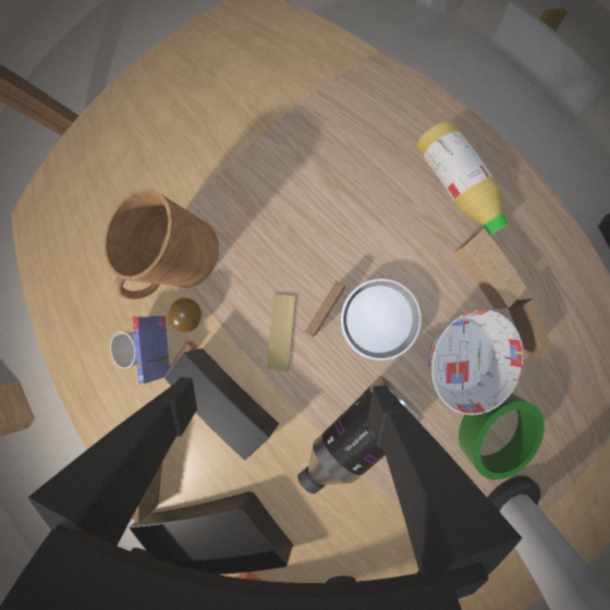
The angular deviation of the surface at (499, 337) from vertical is 12°.
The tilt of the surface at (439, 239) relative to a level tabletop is 0°.
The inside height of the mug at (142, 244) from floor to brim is 9.5 centimetres.
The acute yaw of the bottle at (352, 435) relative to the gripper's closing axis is 50°.
